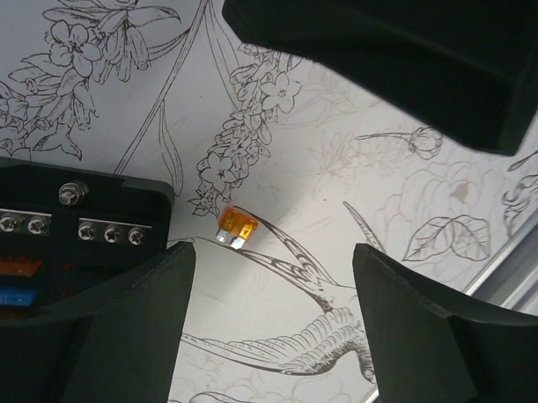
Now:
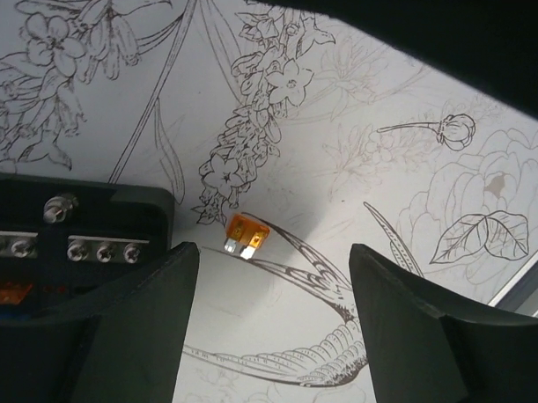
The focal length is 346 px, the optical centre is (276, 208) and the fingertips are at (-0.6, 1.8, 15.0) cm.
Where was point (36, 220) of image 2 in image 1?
[51, 202]
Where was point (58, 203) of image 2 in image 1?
[72, 188]
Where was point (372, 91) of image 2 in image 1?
[352, 103]
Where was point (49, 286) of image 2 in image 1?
[58, 263]
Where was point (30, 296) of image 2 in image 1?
[40, 271]
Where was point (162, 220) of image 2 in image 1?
[165, 208]
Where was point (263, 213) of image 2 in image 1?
[252, 208]
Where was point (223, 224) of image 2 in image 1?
[216, 216]
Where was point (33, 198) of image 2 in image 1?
[49, 182]
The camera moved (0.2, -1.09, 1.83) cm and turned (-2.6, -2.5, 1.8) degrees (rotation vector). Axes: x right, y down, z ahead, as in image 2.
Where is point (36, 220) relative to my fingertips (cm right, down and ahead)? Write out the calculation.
Same point in image 1: (51, 202)
Lens distortion: small
Without the rotation = (51, 202) rotated by (2.6, 2.5, -1.8) degrees = (71, 193)
Disparity in x = 71 - 36 = 35 px
Pixels from centre = 71 - 276 = -205 px
Depth = (focal length * move right - pixels from centre * move ahead) / disparity = (346 * 0.2 - (-205) * 1.83) / 35 = (69.2 - (-375.15)) / 35 = 444.35 / 35 = 12.7 cm
Right of the camera = (x - centre x) * depth / focal length = (36 - 276) * 12.7 / 346 = -8.8 cm
Down from the camera = (y - centre y) * depth / focal length = (220 - 208) * 12.7 / 346 = 0.4 cm
Offset = (right, down, depth) - fingertips = (-8.8, 0.4, 12.7) - (-0.6, 1.8, 15.0) = (-8.2, -1.4, -2.3) cm
Is that point where the fingertips would close? no
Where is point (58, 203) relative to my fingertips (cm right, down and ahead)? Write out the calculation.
Same point in image 1: (72, 188)
Lens distortion: small
Without the rotation = (72, 188) rotated by (2.6, 2.5, -1.8) degrees = (90, 179)
Disparity in x = 90 - 58 = 32 px
Pixels from centre = 90 - 276 = -186 px
Depth = (focal length * move right - pixels from centre * move ahead) / disparity = (346 * 0.2 - (-186) * 1.83) / 32 = (69.2 - (-340.38)) / 32 = 409.58 / 32 = 12.8 cm
Right of the camera = (x - centre x) * depth / focal length = (58 - 276) * 12.8 / 346 = -8.1 cm
Down from the camera = (y - centre y) * depth / focal length = (203 - 208) * 12.8 / 346 = -0.2 cm
Offset = (right, down, depth) - fingertips = (-8.1, -0.2, 12.8) - (-0.6, 1.8, 15.0) = (-7.5, -2.0, -2.2) cm
Is that point where the fingertips would close? no
